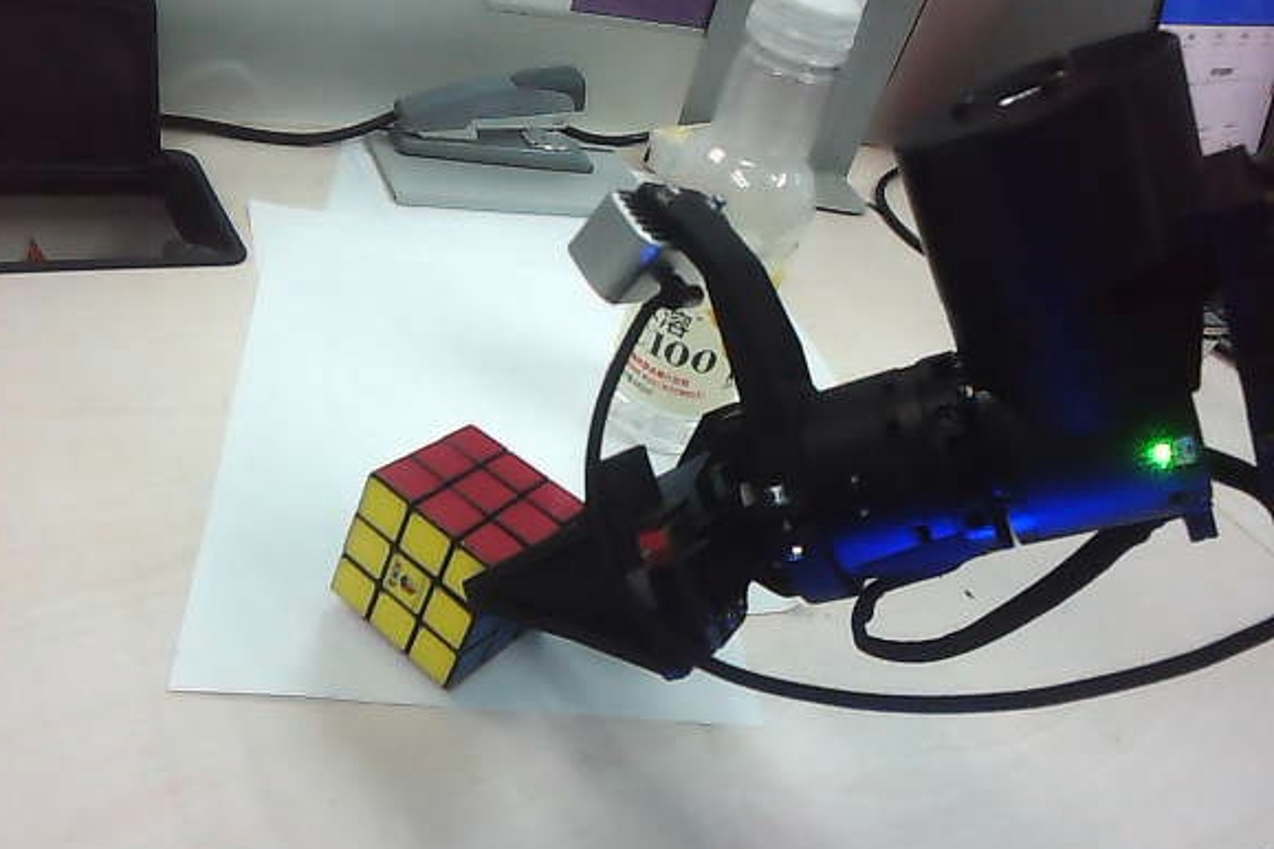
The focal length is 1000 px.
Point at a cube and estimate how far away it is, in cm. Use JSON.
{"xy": [454, 506], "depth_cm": 33.1}
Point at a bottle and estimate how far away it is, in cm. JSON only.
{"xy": [749, 157], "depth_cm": 40.1}
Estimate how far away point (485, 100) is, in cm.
63.3
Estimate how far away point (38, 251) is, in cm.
49.2
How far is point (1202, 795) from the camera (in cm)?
41.6
